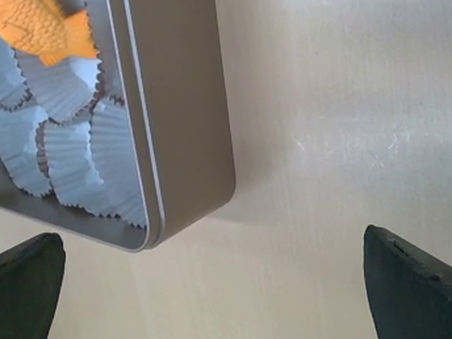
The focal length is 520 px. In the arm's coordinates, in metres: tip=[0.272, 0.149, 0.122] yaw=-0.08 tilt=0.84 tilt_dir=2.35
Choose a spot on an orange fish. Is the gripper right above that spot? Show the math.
Orange fish: pixel (26, 16)
Going straight down, the gripper lands at: (364, 157)
Offset right in the picture ~ -0.173 m
Offset up in the picture ~ 0.053 m
Picture right, in the arm's axes = (cos(yaw), sin(yaw)) = (cos(-0.08), sin(-0.08)) = (0.997, -0.080)
Picture up, in the arm's axes = (-sin(yaw), cos(yaw)) = (0.080, 0.997)
Move = offset right * picture right + offset up * picture up = -0.173 * (0.997, -0.080) + 0.053 * (0.080, 0.997) = (-0.168, 0.067) m
New position = tip + move = (0.272, 0.149) + (-0.168, 0.067) = (0.104, 0.216) m
Distance to move = sqrt((-0.168)**2 + 0.067**2) = 0.181 m
Lined up (within 0.02 m)? 0.181 >= 0.02, so no
